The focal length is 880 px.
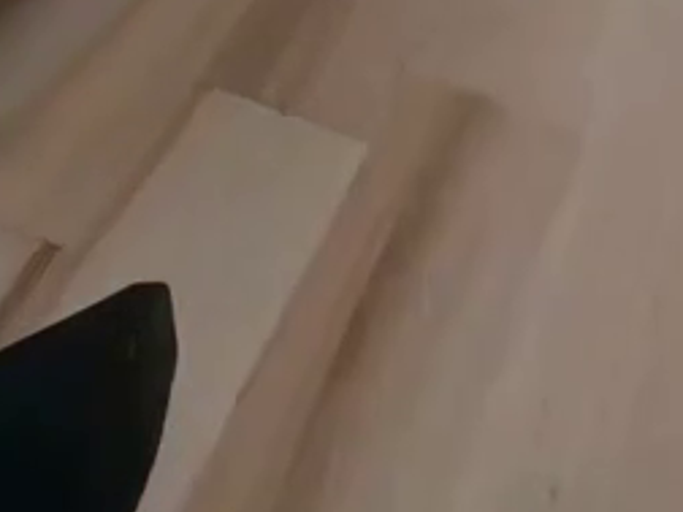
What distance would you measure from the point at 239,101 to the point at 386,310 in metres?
0.064

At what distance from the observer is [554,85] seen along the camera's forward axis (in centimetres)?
21.4

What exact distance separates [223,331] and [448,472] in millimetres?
53

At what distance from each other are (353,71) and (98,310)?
0.132 metres

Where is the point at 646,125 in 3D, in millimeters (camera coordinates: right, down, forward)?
(75, -32, 208)

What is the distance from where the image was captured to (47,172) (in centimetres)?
20.2

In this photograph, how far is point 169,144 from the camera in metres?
0.205

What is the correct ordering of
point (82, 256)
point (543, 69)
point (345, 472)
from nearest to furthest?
point (345, 472), point (82, 256), point (543, 69)

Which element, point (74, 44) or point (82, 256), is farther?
point (74, 44)

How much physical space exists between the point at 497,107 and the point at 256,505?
0.107m

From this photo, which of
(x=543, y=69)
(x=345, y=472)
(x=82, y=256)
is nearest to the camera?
(x=345, y=472)

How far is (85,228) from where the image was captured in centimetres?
19.5

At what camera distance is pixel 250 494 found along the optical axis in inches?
6.65

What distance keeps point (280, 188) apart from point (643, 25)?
10.7 cm

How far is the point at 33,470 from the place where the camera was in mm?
76

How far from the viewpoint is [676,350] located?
0.595 feet

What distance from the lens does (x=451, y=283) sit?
18.9cm

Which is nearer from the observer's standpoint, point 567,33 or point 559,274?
point 559,274

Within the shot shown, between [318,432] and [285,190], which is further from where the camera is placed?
[285,190]

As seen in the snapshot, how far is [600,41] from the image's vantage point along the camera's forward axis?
0.221 m

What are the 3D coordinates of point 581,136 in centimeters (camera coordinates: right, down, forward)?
(5.8, -2.9, 20.7)

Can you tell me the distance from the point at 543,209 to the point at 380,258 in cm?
3.9

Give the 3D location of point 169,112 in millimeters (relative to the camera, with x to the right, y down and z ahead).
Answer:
(-40, -34, 210)
